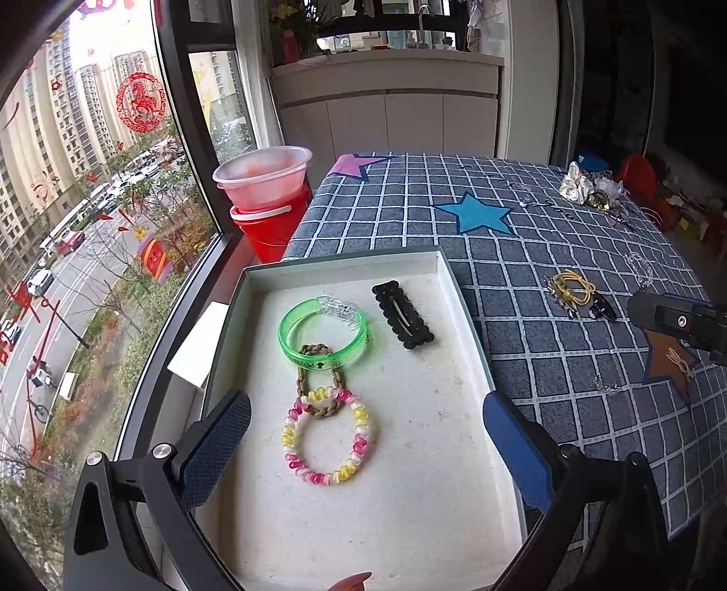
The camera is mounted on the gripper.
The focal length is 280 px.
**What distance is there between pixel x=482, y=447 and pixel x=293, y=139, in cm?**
Roughly 154 cm in a straight line.

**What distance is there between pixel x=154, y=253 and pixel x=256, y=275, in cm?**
Roughly 77 cm in a straight line.

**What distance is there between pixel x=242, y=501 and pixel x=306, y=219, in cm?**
Roughly 36 cm in a straight line.

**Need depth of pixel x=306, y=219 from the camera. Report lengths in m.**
Roughly 0.39 m.

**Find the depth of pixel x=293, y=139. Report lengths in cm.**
About 124 cm.

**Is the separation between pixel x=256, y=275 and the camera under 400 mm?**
yes

